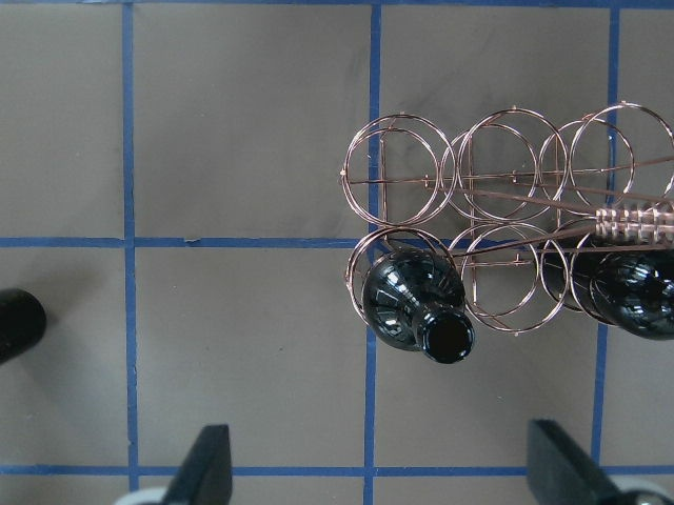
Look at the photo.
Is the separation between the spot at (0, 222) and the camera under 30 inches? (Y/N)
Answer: Y.
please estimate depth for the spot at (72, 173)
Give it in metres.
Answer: ~0.482 metres.
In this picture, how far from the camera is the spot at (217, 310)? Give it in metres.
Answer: ~0.494 metres.
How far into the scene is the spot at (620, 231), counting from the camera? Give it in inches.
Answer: ~7.1 inches.
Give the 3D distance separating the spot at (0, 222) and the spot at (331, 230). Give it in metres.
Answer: ~0.331 metres.
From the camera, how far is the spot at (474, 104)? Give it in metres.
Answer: ~0.482 metres.
